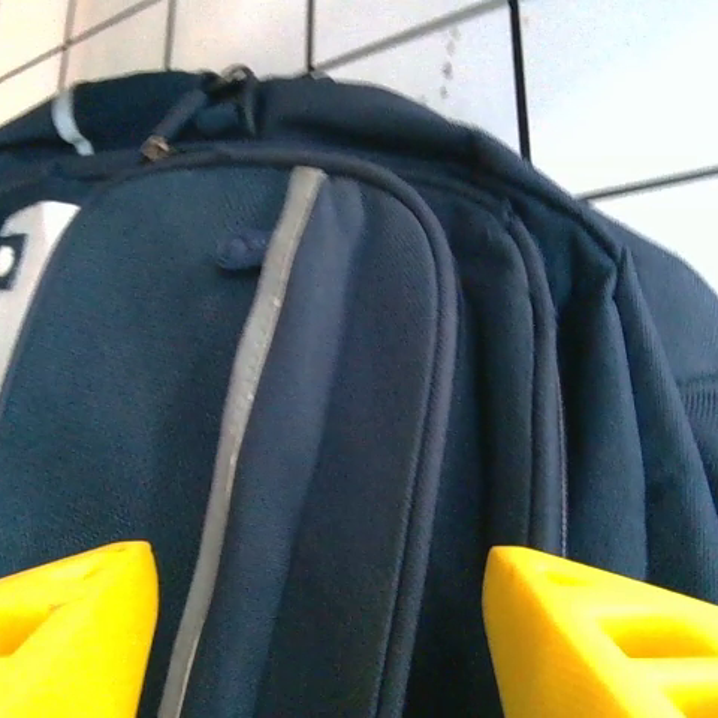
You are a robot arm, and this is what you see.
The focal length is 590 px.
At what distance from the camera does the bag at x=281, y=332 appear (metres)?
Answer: 0.157 meters
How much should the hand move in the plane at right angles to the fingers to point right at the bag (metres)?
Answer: 0.010 meters left, 0.010 meters up
